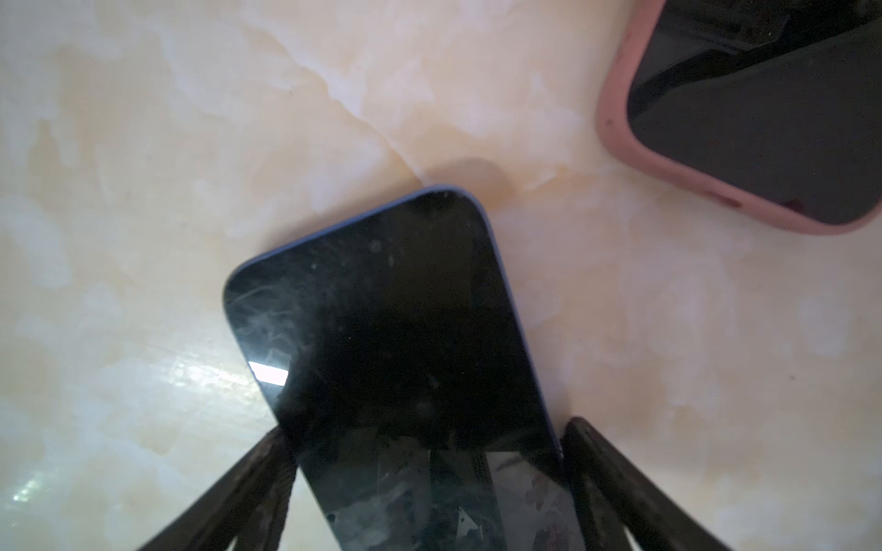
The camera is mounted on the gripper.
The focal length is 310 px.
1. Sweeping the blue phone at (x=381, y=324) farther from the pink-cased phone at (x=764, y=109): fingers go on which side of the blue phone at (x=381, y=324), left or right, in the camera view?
right
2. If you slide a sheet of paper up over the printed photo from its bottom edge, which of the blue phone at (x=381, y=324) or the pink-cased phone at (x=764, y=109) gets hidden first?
the blue phone
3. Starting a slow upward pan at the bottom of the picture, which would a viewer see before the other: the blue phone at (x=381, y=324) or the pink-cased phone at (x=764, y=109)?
the blue phone
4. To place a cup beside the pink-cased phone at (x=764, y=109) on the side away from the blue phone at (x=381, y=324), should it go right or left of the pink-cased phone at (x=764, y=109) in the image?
right
